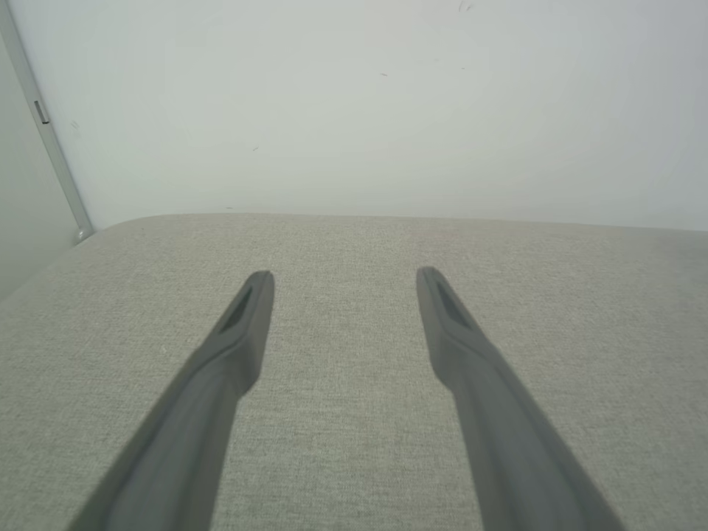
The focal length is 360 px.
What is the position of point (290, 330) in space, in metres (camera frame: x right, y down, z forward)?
(-0.050, 0.050, 0.286)

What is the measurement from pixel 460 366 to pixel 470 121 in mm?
579

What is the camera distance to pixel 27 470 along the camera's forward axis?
0.650ft

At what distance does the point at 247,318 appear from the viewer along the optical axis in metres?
0.087

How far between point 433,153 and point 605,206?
33.2 cm

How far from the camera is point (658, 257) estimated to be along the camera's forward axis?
0.386m

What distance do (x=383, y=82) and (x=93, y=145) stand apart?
51.7 cm

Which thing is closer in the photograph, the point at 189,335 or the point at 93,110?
the point at 189,335

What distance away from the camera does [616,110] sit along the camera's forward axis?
0.544m

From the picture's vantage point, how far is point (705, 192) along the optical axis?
608 millimetres

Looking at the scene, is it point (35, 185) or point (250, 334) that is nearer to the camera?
point (250, 334)

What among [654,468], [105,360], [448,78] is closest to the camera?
[654,468]

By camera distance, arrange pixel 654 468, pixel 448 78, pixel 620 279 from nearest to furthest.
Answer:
pixel 654 468 < pixel 620 279 < pixel 448 78

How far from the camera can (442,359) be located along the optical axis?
8.2 centimetres

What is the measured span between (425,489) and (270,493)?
0.081 meters

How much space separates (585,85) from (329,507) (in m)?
0.642

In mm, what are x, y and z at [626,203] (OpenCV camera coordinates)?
(490, -111, 629)

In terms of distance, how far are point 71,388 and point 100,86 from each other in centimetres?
54.4

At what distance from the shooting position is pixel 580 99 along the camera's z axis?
0.540m

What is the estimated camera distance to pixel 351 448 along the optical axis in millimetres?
209

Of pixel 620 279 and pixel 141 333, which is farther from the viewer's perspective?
pixel 620 279

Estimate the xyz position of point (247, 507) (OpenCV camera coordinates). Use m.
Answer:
(-0.054, 0.123, 0.185)

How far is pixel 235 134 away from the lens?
0.606 m
